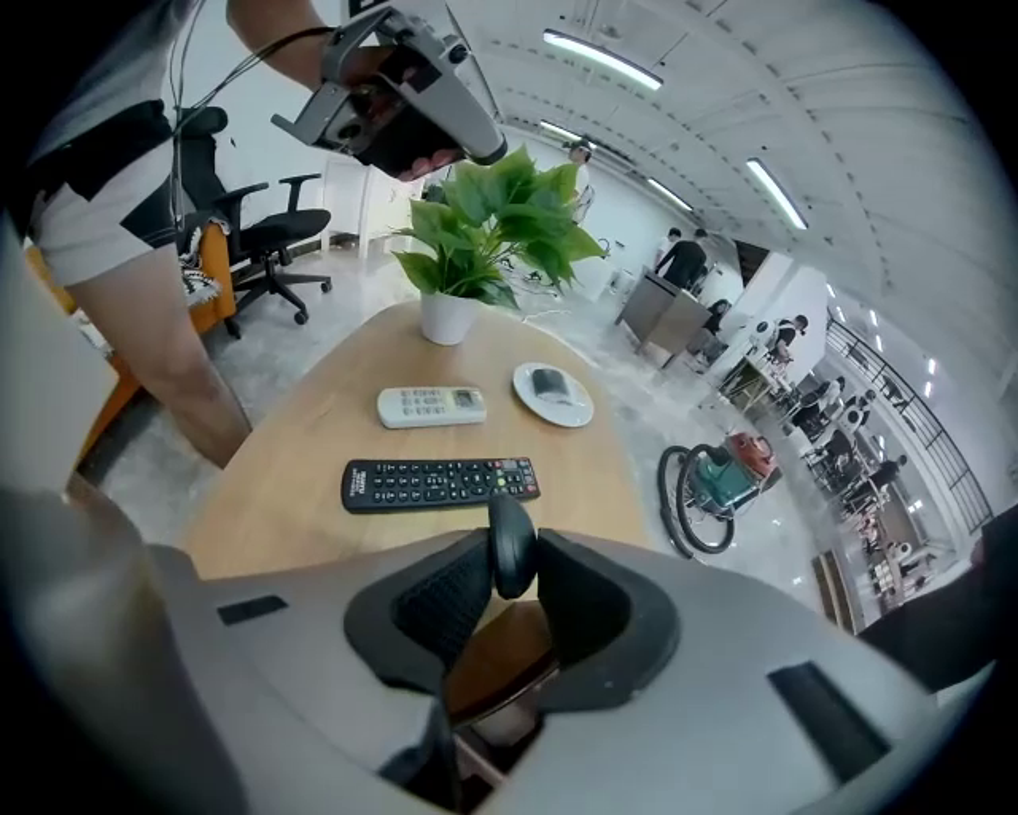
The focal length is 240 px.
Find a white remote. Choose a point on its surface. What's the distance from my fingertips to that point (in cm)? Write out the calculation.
Where the fingertips would meet: pixel (497, 522), depth ≈ 10.7 cm
White remote: pixel (401, 406), depth ≈ 26.2 cm
Ahead = object depth - fingertip depth = 26.2 - 10.7 = 15.5 cm
Right of the fingertips ≈ -12.1 cm
Down from the fingertips ≈ -5.6 cm
Total distance = √(ahead² + right² + down²) = √(15.5² + (-12.1)² + (-5.6)²) = 20.4 cm
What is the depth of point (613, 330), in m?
2.57
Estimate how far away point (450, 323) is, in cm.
37.2
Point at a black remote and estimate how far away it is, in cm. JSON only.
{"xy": [373, 484], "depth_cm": 19.3}
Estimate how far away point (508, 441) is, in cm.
31.2
